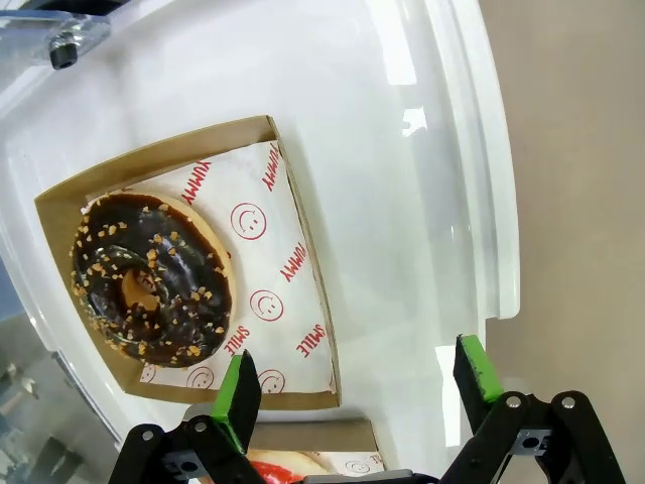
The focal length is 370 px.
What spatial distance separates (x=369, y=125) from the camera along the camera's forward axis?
0.14 metres

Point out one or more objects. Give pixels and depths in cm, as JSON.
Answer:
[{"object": "nut-topped chocolate donut", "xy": [152, 277], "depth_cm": 14.9}, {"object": "cardboard boat", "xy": [303, 334], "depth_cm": 18.1}]

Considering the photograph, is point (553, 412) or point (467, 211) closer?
point (553, 412)

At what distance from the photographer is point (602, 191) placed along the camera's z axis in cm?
13.6

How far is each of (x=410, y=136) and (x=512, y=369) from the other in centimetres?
14.2

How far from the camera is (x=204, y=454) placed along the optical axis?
8.3 cm

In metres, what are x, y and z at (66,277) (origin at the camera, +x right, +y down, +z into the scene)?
(-0.137, 0.016, 0.162)

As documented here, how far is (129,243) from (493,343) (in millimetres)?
187

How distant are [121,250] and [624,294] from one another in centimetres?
26.0

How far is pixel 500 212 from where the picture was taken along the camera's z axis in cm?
12.3

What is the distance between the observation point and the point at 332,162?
0.487 ft

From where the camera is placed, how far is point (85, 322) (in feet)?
0.56

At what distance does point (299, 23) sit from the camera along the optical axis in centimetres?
12.6

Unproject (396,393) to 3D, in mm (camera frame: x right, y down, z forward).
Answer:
(42, 82, 192)

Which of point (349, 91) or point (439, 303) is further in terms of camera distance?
point (439, 303)

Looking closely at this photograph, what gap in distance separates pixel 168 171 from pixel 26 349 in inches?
7.90

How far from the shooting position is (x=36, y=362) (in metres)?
0.21

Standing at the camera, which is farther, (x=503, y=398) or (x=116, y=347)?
(x=116, y=347)
